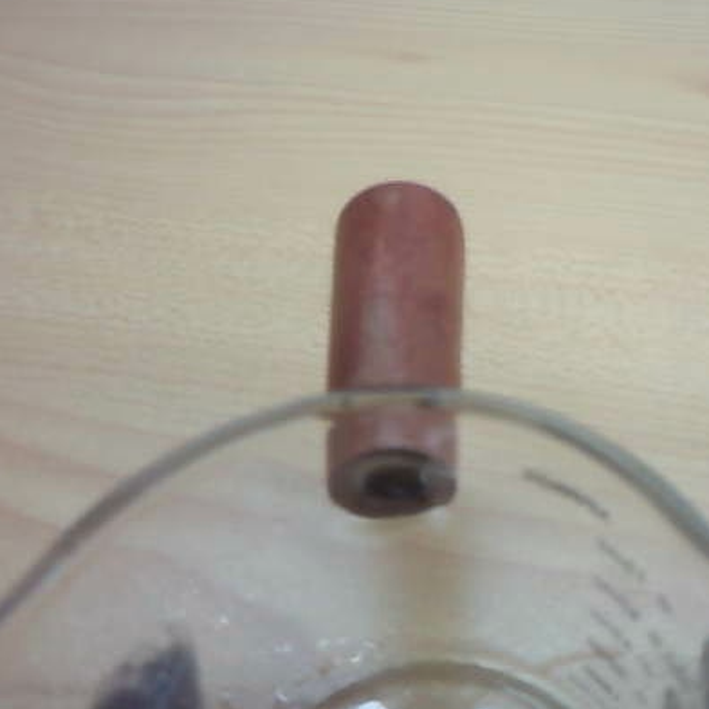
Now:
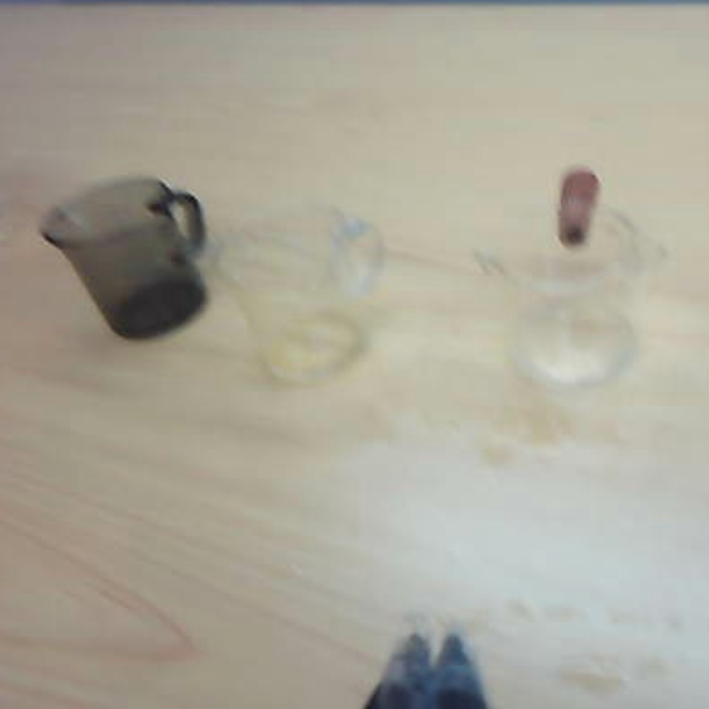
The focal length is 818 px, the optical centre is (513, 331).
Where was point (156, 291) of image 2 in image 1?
out of view
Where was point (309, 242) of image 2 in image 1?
out of view
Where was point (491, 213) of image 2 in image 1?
[133, 304]
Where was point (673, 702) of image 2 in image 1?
out of view
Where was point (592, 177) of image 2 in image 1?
[425, 241]
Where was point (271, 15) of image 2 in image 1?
out of view
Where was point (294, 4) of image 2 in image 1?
out of view
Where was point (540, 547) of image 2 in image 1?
out of view
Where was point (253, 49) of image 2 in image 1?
out of view
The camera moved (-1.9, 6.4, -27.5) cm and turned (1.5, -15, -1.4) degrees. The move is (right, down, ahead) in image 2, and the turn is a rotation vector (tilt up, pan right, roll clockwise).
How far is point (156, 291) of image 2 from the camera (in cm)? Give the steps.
Same point in image 1: out of view, so can't triangulate
Depth by eye ≈ 40.1 cm
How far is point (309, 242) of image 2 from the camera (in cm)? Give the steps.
Same point in image 1: out of view, so can't triangulate
Depth by eye ≈ 46.0 cm
